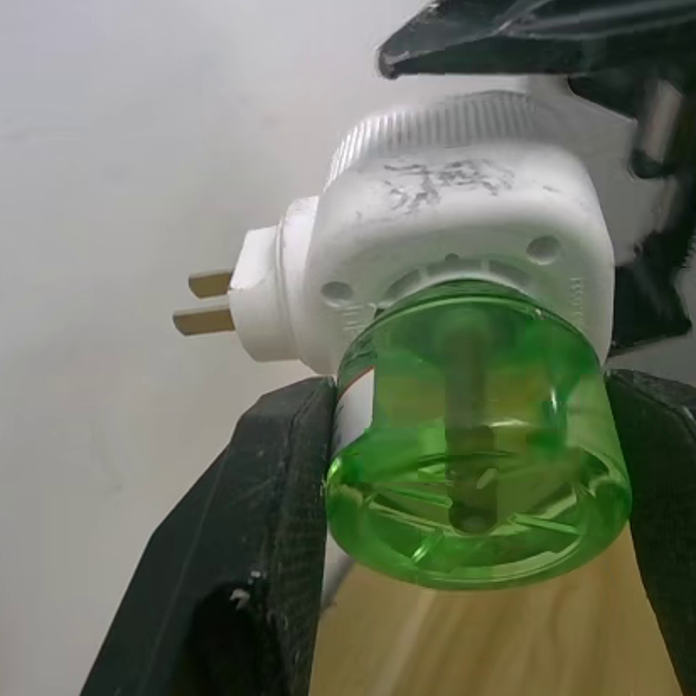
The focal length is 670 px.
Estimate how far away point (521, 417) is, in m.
0.077
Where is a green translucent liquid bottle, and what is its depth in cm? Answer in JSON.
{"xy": [476, 474], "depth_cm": 7.9}
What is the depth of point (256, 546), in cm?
6.1
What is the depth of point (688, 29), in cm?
9.6
